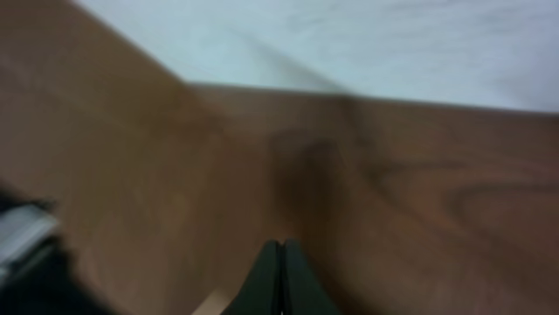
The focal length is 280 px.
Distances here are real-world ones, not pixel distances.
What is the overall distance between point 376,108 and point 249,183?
23.3cm

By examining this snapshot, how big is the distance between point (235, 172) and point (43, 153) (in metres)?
0.583

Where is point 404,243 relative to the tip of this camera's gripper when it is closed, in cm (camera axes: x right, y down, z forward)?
(12.8, 5.2, 18.7)

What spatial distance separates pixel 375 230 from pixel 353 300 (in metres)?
0.075

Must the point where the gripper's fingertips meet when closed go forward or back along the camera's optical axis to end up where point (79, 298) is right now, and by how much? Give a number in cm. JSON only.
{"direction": "forward", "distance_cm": 11.8}

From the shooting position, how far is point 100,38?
74.3 centimetres

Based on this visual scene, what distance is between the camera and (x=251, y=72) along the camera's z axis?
20.76 inches

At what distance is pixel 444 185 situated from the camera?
281mm

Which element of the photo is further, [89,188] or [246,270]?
[89,188]

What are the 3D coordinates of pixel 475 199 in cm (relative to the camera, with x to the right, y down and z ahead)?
(18.3, 4.0, 25.8)

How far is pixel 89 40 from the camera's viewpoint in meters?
0.731

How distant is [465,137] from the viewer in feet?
0.941

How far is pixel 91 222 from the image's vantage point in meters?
0.826

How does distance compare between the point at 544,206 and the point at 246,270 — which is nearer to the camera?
the point at 544,206

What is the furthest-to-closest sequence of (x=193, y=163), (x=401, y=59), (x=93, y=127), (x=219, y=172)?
(x=93, y=127) > (x=193, y=163) > (x=219, y=172) > (x=401, y=59)

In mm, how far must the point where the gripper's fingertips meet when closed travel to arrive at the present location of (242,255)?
345

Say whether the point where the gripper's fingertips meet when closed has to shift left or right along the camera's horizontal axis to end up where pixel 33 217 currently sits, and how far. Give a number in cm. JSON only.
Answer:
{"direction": "left", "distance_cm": 15.8}

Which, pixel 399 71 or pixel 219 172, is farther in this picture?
pixel 219 172

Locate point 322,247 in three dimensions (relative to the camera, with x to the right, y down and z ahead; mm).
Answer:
(55, 108, 339)

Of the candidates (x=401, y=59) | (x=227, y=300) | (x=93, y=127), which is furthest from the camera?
(x=93, y=127)

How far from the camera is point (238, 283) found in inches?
15.68

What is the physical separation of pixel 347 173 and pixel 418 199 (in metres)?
0.093

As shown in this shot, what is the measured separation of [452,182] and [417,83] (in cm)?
11.3

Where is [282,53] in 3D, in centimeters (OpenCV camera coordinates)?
(0.8, -14.7, 40.6)

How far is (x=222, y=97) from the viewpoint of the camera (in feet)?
2.211

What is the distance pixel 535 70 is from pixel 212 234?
45.6cm

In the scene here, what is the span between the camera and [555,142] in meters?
0.239
